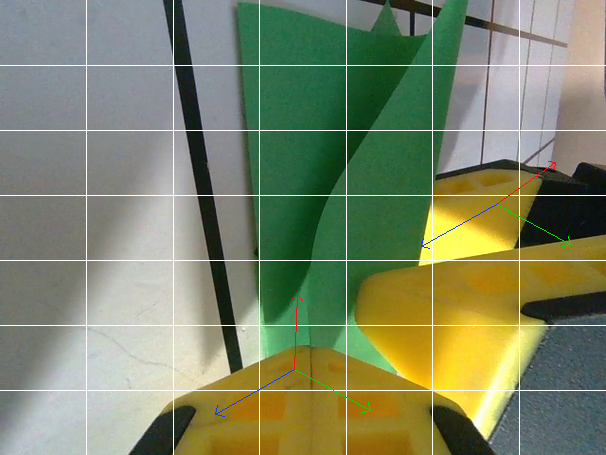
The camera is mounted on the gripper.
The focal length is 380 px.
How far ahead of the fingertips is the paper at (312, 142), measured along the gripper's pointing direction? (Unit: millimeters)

29 mm

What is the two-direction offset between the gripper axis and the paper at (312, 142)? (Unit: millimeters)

Right by 1 mm and up by 49 mm

